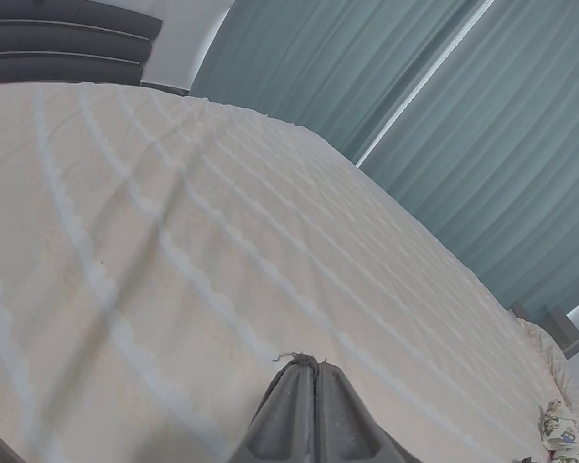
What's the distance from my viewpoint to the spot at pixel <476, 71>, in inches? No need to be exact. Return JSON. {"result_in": 36}
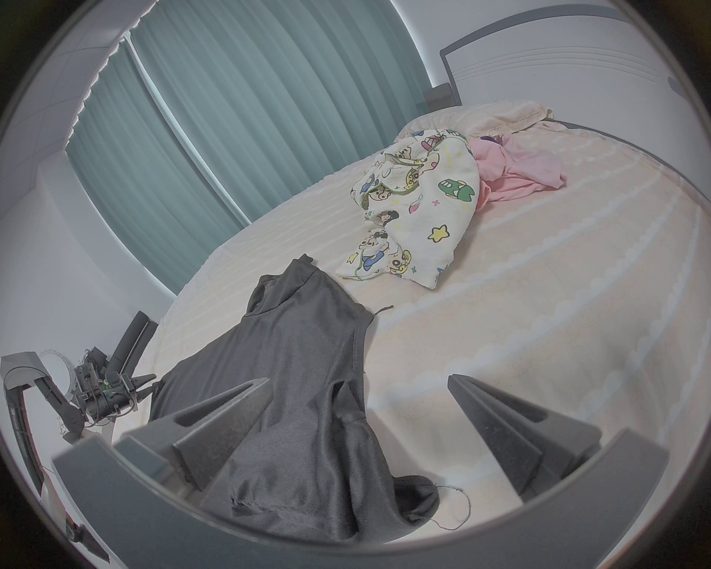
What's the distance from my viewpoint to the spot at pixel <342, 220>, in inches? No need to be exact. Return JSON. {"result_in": 18}
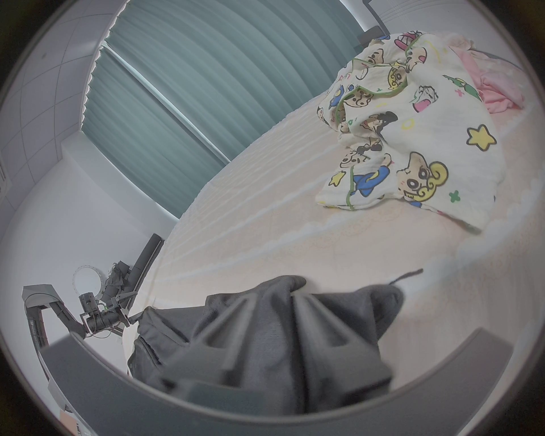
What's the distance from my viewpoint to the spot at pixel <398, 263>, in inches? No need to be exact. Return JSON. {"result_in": 3}
